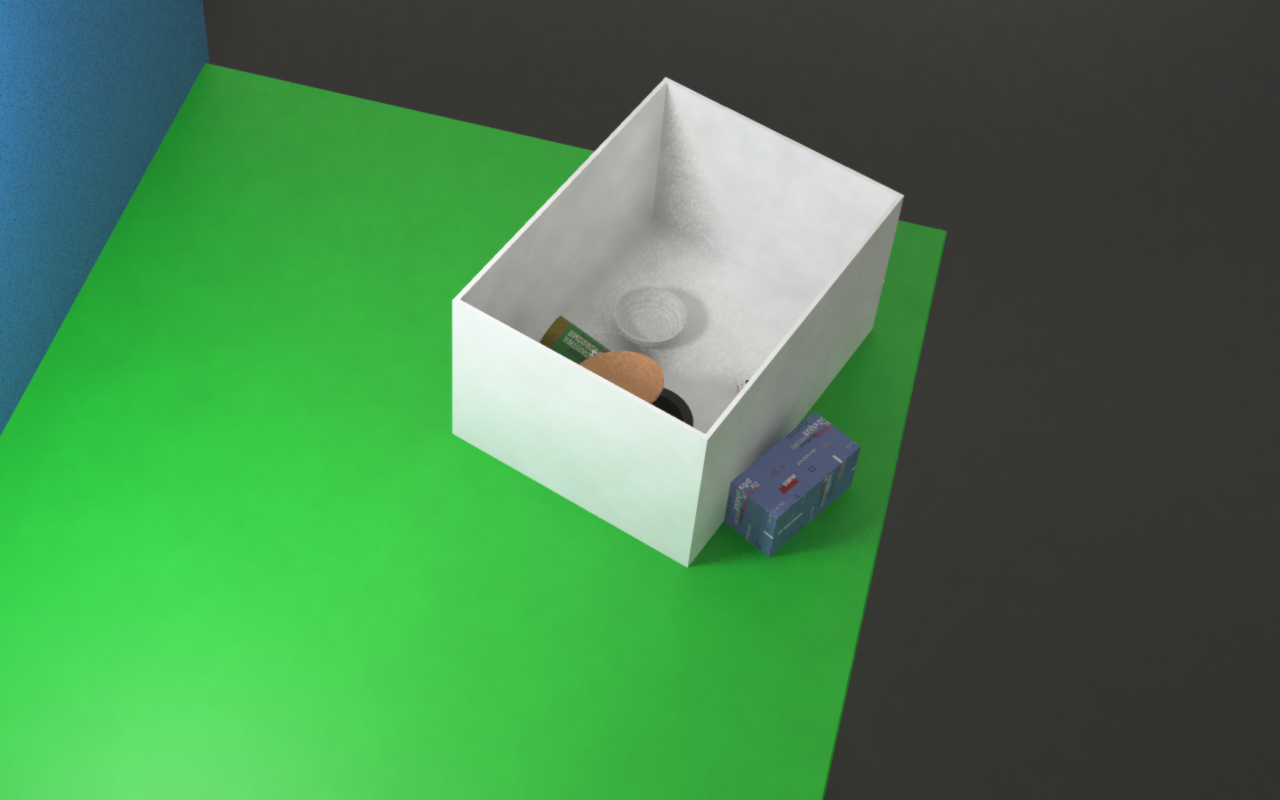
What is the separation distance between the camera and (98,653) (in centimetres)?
215.8

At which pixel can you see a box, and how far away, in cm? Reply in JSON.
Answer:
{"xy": [791, 484], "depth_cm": 225.5}

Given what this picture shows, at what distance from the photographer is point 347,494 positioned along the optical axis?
229.7 centimetres

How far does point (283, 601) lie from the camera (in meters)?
2.210

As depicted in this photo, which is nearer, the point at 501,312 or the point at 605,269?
the point at 501,312

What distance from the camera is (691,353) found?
2444mm

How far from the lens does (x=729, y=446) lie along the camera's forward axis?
218.2 centimetres

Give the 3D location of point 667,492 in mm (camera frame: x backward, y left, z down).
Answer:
(-2196, -28, 93)

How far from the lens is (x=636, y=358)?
2.293 m

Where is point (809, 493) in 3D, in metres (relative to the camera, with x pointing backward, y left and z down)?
(-2.258, -0.175, 0.097)

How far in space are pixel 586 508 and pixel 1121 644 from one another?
1.058m

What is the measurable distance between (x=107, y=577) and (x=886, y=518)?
129.1 centimetres

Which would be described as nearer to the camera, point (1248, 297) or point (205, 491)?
point (205, 491)

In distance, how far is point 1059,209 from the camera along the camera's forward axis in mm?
3551

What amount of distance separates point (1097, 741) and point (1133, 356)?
69.3 centimetres

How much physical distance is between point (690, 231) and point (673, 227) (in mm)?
24

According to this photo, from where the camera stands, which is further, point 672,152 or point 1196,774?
point 1196,774

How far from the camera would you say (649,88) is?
3659 mm
